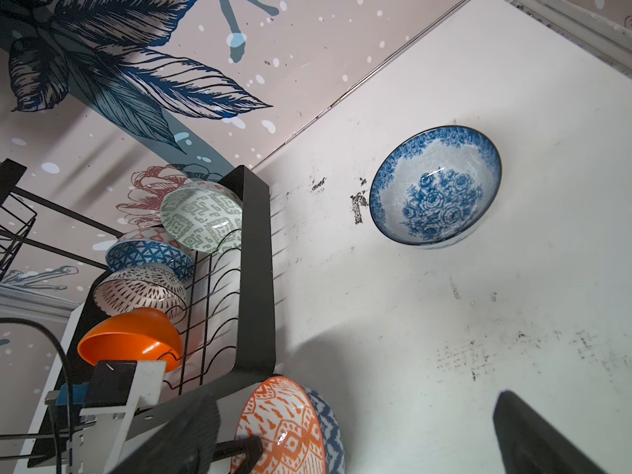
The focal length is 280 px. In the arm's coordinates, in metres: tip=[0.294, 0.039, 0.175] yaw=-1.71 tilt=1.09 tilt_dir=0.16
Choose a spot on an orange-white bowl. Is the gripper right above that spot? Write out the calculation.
Orange-white bowl: pixel (283, 435)
Where the gripper would land: (458, 416)
Offset right in the picture ~ -0.159 m
Offset up in the picture ~ -0.011 m
Picture right, in the arm's axes = (cos(yaw), sin(yaw)) = (cos(-1.71), sin(-1.71)) = (-0.139, -0.990)
Picture up, in the arm's axes = (-sin(yaw), cos(yaw)) = (0.990, -0.139)
Move = offset right * picture right + offset up * picture up = -0.159 * (-0.139, -0.990) + (-0.011) * (0.990, -0.139) = (0.011, 0.159) m
Target = tip + move = (0.294, 0.039) + (0.011, 0.159) = (0.305, 0.198) m
Length of the move = sqrt(0.011**2 + 0.159**2) = 0.159 m
Lined up (within 0.02 m)? 0.159 >= 0.02, so no
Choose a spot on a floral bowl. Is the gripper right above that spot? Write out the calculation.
Floral bowl: pixel (434, 185)
Where the gripper would land: (458, 416)
Offset right in the picture ~ 0.018 m, ignoring height (the point only appears left of the landing spot because of the viewpoint)
Offset up in the picture ~ 0.199 m
Picture right, in the arm's axes = (cos(yaw), sin(yaw)) = (cos(-1.71), sin(-1.71)) = (-0.139, -0.990)
Picture up, in the arm's axes = (-sin(yaw), cos(yaw)) = (0.990, -0.139)
Move = offset right * picture right + offset up * picture up = 0.018 * (-0.139, -0.990) + 0.199 * (0.990, -0.139) = (0.195, -0.045) m
Target = tip + move = (0.294, 0.039) + (0.195, -0.045) = (0.489, -0.006) m
Length of the move = sqrt(0.195**2 + (-0.045)**2) = 0.200 m
Lined up (within 0.02 m)? 0.200 >= 0.02, so no
